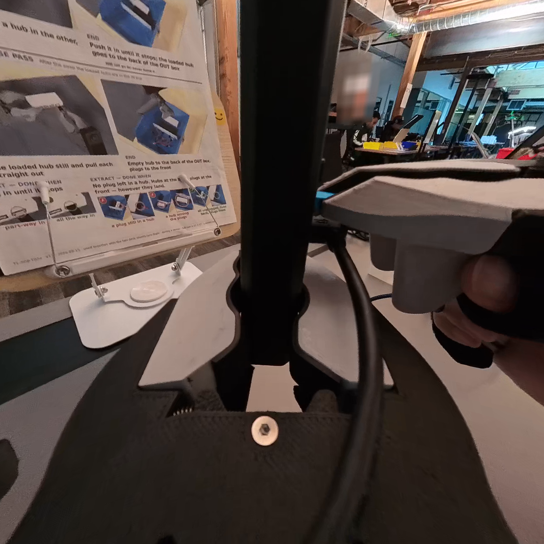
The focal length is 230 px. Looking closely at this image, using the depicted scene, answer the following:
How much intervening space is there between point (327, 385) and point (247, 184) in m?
0.063

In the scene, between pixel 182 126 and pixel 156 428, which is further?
pixel 182 126

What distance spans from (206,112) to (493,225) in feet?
1.266

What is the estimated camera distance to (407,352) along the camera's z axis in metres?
0.071

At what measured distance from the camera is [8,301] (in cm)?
140.9

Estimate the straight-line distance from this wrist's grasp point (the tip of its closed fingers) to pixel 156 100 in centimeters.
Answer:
30.1

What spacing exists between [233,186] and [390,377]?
1.261 feet

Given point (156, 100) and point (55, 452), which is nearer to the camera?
point (55, 452)

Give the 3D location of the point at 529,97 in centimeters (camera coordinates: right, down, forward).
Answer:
(509.9, -345.4, 452.1)

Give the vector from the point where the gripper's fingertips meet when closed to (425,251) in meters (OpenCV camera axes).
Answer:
(0.058, 0.001, -0.058)

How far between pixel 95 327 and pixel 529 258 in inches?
18.13

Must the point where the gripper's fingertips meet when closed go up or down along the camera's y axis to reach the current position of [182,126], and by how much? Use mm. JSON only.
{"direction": "up", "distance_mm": 195}

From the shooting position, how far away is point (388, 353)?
71 millimetres

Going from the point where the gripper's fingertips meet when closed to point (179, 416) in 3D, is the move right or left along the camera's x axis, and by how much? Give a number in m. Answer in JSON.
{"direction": "left", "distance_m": 0.021}

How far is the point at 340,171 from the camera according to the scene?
118.6 centimetres

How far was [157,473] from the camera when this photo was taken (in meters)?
0.044

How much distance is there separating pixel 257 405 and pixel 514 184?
0.958 feet

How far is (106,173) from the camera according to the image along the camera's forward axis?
0.894 feet

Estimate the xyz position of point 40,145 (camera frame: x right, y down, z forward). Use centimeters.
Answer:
(-23.8, -13.0, 23.4)

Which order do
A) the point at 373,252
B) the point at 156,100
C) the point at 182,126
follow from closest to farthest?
the point at 373,252 < the point at 156,100 < the point at 182,126

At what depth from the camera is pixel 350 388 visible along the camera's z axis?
6.2cm

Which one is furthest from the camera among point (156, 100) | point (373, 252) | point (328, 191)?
point (156, 100)

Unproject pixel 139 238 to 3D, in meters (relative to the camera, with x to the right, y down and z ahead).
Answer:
(-0.171, -0.043, 0.296)

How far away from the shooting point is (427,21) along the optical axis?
426.3 cm

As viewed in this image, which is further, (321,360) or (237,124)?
(237,124)

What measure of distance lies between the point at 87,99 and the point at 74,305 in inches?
12.35

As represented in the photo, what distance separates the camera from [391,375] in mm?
65
